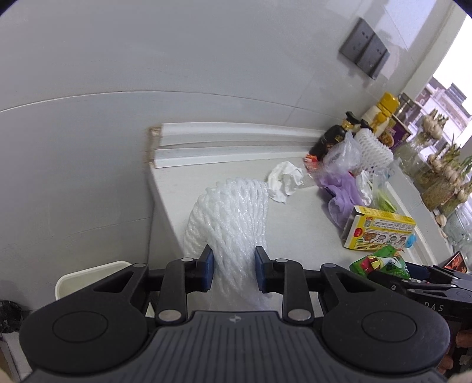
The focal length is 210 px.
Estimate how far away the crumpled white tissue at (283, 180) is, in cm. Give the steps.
Actual span ≈ 5.5 cm
Endpoints: (272, 169), (294, 191)
Span in the image = √((294 − 272)² + (191 − 169)²) = 31 px
Distance = focal length × actual span / span in the image = 210 × 5.5 / 31 = 37.3 cm
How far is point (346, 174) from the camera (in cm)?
37.6
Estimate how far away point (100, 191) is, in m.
0.292
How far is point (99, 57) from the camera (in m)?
0.140
